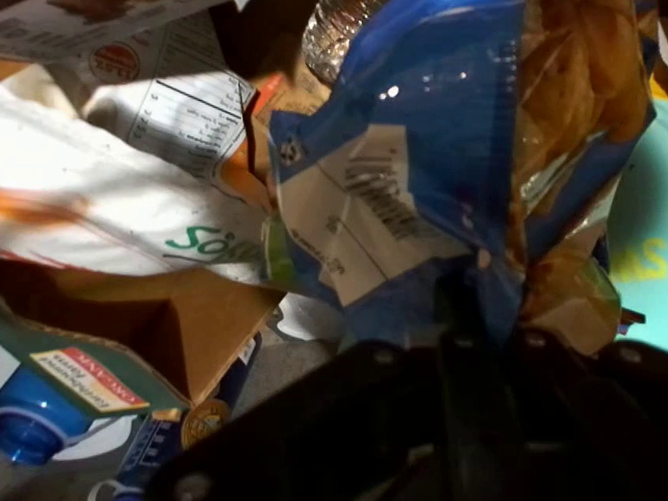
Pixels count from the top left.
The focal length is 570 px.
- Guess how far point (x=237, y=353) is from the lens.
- It's about 43.5 cm away.
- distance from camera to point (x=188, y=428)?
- It's about 66.0 cm away.
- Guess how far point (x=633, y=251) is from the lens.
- It's about 27.7 cm away.
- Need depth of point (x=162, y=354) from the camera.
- Its depth is about 46.2 cm.
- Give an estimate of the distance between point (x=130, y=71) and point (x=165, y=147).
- My estimate is 6.3 cm.
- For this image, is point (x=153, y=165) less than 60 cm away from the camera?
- yes
